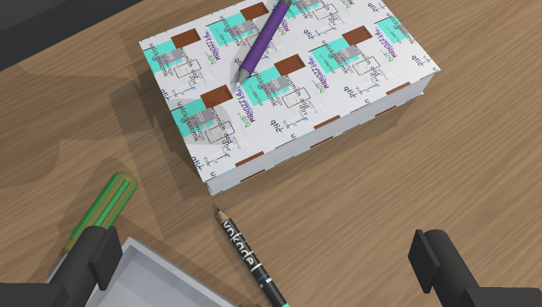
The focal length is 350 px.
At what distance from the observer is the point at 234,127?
9.53 inches

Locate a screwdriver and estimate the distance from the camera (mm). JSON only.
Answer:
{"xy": [103, 208], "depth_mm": 236}

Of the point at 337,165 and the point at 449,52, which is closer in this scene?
the point at 337,165

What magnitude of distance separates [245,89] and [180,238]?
0.384 feet

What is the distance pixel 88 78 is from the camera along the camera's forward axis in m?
0.30

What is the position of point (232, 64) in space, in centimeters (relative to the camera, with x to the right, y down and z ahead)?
(-2.9, -6.8, 26.3)

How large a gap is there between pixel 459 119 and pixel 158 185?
9.60 inches

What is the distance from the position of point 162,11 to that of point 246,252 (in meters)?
0.24

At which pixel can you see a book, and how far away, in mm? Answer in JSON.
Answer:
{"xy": [290, 84], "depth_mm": 255}

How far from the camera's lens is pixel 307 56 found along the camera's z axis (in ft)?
0.87

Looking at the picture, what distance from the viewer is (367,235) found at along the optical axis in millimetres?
245

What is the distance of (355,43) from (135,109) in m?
0.19

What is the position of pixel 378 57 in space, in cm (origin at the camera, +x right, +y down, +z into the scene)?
(8.2, -7.3, 26.4)

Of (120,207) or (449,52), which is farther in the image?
(449,52)

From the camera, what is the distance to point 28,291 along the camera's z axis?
0.09 meters

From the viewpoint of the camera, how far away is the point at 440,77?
0.30 meters

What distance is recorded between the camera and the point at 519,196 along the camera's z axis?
0.836 feet

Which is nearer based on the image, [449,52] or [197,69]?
[197,69]

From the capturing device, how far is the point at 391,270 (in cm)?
23.6

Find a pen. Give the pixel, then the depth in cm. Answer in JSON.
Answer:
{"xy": [252, 261], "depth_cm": 23.0}
